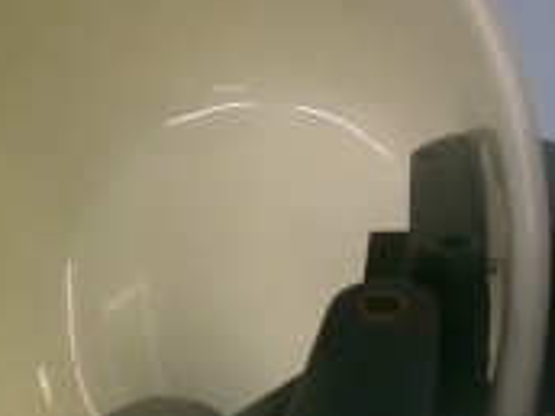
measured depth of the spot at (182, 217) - 5 inches
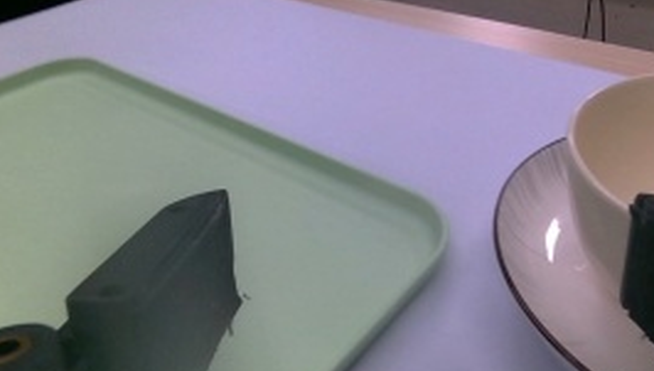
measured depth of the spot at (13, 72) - 19 inches
